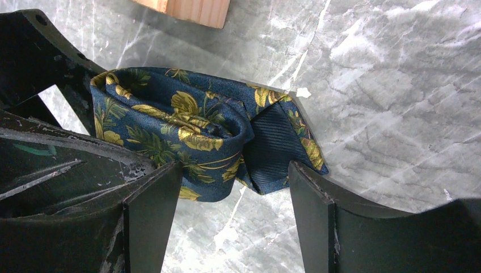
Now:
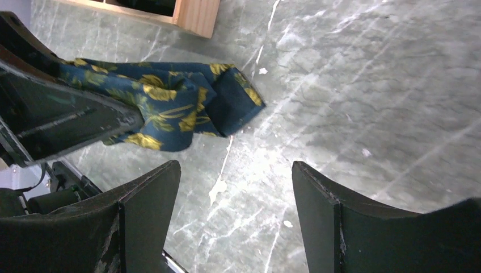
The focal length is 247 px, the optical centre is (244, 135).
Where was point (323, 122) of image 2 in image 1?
[397, 191]
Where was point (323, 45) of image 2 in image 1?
[420, 67]
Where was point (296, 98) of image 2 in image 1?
[356, 146]
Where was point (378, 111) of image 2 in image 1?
out of view
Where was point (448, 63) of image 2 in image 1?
out of view
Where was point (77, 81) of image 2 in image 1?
moved
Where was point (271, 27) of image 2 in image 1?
[326, 21]
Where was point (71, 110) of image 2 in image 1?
moved
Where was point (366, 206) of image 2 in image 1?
on the gripper
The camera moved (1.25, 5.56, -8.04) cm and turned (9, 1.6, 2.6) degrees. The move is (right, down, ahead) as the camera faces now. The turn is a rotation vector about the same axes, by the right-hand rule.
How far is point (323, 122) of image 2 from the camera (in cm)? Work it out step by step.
Same point in image 1: (397, 191)
Lens distortion: small
With the camera's turn undone = (397, 191) rotated by (-9, -1.6, -2.6) degrees = (398, 225)
Parallax in y = 225 - 122 = 103 px
Pixels from centre = 225 - 135 = 90 px
Depth = (focal length × move down - pixels from centre × move ahead) / parallax = (247 × 5.56 - 90 × (-8.04)) / 103 = (1373.32 - (-723.6)) / 103 = 2096.92 / 103 = 20.4 cm
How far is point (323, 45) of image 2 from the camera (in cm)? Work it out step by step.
Same point in image 1: (420, 67)
Lens distortion: small
With the camera's turn undone = (420, 67) rotated by (-9, -1.6, -2.6) degrees = (402, 101)
Parallax in x = 402 - 323 = 79 px
Pixels from centre = 402 - 244 = 158 px
Depth = (focal length × move right - pixels from centre × move ahead) / parallax = (247 × 1.25 - 158 × (-8.04)) / 79 = (308.75 - (-1270.32)) / 79 = 1579.07 / 79 = 20.0 cm
